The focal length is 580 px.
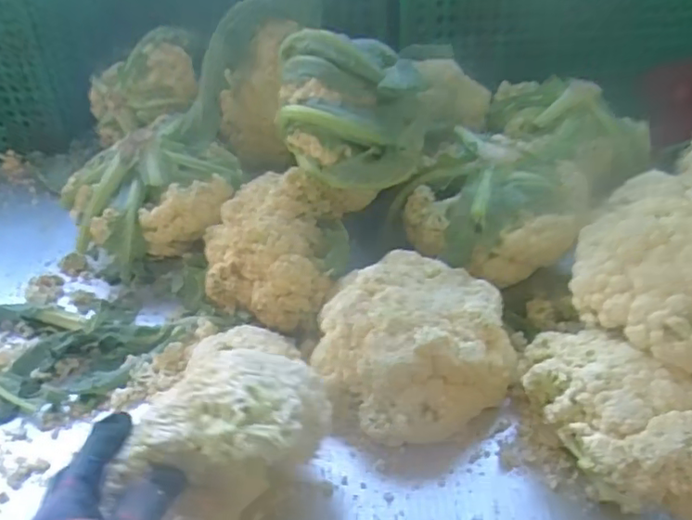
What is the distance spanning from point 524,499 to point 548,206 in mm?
279

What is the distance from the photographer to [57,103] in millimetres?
873

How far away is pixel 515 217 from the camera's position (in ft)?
1.88

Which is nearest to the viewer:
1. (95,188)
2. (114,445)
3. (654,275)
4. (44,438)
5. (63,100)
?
(114,445)

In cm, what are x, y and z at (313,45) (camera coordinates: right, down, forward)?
(-3.1, -20.9, 56.9)

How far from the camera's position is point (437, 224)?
1.995 ft

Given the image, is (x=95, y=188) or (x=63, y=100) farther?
(x=63, y=100)

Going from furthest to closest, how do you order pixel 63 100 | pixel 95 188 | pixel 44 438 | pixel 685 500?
1. pixel 63 100
2. pixel 95 188
3. pixel 44 438
4. pixel 685 500

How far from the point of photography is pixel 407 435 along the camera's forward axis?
497 millimetres

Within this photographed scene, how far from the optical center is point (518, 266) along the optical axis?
61.2cm

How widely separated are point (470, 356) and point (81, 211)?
0.46 metres

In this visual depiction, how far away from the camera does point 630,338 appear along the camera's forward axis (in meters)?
0.48

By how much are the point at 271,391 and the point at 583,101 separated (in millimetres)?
519

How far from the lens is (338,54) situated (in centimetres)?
56.6

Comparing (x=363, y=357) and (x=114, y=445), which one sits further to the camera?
(x=363, y=357)

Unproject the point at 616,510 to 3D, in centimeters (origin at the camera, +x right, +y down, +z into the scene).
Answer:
(21.5, 19.8, 46.2)

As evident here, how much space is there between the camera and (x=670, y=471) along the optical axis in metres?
0.42

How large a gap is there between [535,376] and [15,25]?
0.79 m

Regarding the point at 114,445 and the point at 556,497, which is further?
the point at 556,497

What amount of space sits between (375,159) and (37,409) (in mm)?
407

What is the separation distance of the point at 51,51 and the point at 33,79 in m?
0.05

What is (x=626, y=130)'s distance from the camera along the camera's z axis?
0.69 meters

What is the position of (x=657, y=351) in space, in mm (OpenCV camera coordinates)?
(249, 73, 466)
